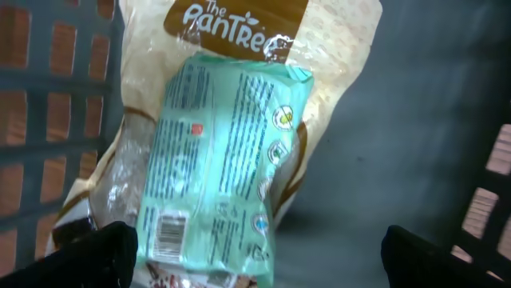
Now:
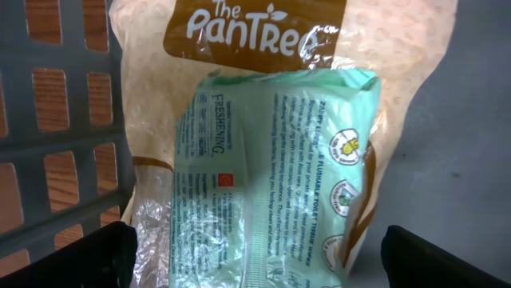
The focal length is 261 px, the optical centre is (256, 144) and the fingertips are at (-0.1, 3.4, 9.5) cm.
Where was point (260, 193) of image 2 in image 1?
[220, 143]
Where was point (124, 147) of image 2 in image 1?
[112, 102]
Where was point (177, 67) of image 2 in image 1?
[171, 43]
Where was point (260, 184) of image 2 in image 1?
[221, 136]
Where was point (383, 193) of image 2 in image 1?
[310, 167]
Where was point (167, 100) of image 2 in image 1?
[159, 67]
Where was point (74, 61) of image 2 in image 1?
[85, 22]
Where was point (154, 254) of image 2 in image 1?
[127, 187]
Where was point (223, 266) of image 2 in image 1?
[184, 195]
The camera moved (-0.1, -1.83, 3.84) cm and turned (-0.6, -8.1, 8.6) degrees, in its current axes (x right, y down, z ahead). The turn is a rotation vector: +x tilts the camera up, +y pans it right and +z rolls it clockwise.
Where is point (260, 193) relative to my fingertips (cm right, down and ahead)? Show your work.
In image 1: (220, 143)
Lens distortion: small
Corrected for the turn = (220, 143) rotated by (0.6, 8.1, -8.6) degrees = (257, 143)
Shift in y = 143 - 193 = -50 px
Pixels from centre = 143 - 144 = -1 px
Depth = (focal length · move down - pixels from centre · move ahead) / shift = (261 · (-1.83) - (-1) · 3.84) / (-50) = (-477.63 - (-3.84)) / (-50) = -473.79 / (-50) = 9.5 cm
Right of the camera = (x - centre x) · depth / focal length = (260 - 256) · 9.5 / 261 = 0.1 cm
Down from the camera = (y - centre y) · depth / focal length = (193 - 144) · 9.5 / 261 = 1.8 cm
From the fingertips = (right, down, depth) - fingertips = (0.1, 1.8, 9.5) - (-0.1, 3.4, 9.5) = (0.2, -1.6, 0.0) cm
Between the fingers? maybe
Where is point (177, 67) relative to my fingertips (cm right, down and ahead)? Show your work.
In image 1: (171, 43)
Lens distortion: small
Corrected for the turn = (171, 43) rotated by (0.6, 8.1, -8.6) degrees = (196, 54)
Shift in x = 196 - 177 = 19 px
Pixels from centre = 196 - 256 = -60 px
Depth = (focal length · move right - pixels from centre · move ahead) / shift = (261 · (-0.1) - (-60) · 3.84) / 19 = (-26.1 - (-230.4)) / 19 = 204.3 / 19 = 10.8 cm
Right of the camera = (x - centre x) · depth / focal length = (177 - 256) · 10.8 / 261 = -3.3 cm
Down from the camera = (y - centre y) · depth / focal length = (67 - 144) · 10.8 / 261 = -3.2 cm
From the fingertips = (right, down, depth) - fingertips = (-3.3, -3.2, 10.8) - (-0.1, 3.4, 9.5) = (-3.2, -6.6, 1.3) cm
Between the fingers? no
